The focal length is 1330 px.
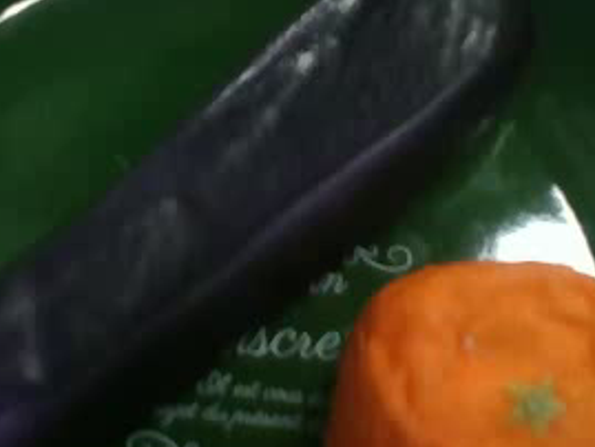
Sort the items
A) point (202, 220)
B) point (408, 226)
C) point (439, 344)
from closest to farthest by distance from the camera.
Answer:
1. point (439, 344)
2. point (202, 220)
3. point (408, 226)

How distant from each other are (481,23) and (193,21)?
6.5cm

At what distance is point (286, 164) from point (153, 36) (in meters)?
0.059

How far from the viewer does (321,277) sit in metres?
0.273

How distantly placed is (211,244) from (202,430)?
0.137ft

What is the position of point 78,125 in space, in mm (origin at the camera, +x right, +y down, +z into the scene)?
(-46, -21, 284)

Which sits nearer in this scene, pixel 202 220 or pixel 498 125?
pixel 202 220

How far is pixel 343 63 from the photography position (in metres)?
0.256

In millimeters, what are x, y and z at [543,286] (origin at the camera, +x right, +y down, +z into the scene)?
(41, 11, 226)

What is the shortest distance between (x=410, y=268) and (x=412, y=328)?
0.172 feet

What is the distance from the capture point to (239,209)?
245 millimetres

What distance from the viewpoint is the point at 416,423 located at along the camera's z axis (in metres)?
0.217

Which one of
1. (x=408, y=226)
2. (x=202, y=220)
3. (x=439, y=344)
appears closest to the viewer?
(x=439, y=344)

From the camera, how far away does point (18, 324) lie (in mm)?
234

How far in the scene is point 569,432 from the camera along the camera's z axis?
0.711 feet

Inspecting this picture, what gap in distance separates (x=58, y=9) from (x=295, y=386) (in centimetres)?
9.6

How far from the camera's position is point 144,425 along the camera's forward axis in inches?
10.27

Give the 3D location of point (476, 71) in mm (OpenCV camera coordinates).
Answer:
(34, -29, 260)

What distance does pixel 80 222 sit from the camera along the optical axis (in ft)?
0.802

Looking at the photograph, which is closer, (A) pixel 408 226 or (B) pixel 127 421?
(B) pixel 127 421

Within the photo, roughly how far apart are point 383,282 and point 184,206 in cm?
5.1

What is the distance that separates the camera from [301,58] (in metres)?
0.256
